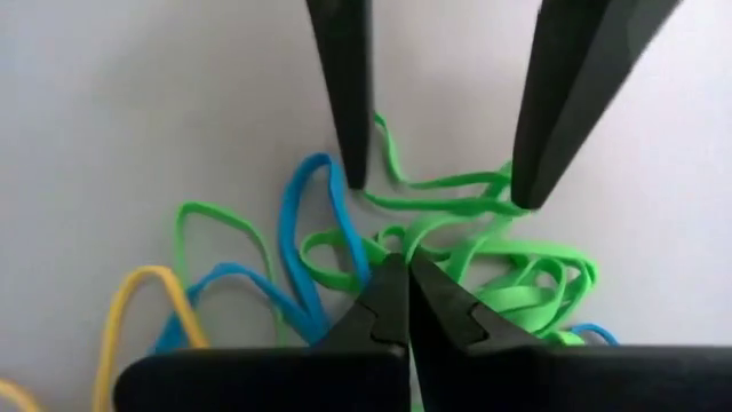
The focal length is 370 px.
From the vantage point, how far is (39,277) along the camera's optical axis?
11.2cm

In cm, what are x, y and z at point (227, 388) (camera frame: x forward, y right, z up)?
(3.6, -1.4, -1.7)

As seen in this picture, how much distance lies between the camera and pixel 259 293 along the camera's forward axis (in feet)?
0.383

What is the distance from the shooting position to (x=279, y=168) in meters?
0.137

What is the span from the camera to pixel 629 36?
7.4 cm

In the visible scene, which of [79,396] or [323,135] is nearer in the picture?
[79,396]

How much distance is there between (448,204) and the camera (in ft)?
0.428

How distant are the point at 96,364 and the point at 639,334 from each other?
0.168m

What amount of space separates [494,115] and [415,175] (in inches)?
1.88

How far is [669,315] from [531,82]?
3.82 inches

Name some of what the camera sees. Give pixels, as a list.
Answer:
- green band (459, 247)

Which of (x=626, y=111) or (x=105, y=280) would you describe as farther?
(x=626, y=111)

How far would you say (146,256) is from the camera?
0.118 m

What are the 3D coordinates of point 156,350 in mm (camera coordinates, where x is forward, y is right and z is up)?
(106, -61, -41)

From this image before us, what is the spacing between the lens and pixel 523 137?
0.096 meters

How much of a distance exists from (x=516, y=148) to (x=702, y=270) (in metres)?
0.099

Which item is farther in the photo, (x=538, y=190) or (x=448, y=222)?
(x=448, y=222)

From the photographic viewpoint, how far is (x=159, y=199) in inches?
5.01
